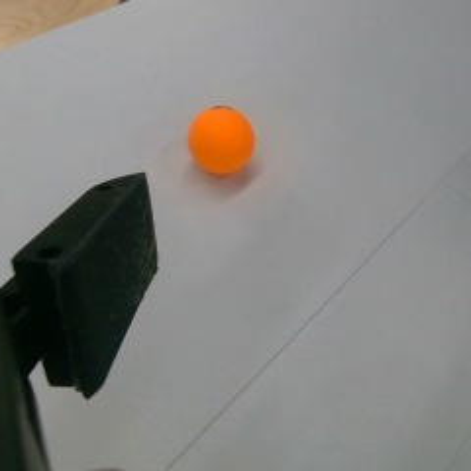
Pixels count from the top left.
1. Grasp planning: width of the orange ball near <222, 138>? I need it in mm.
37 millimetres
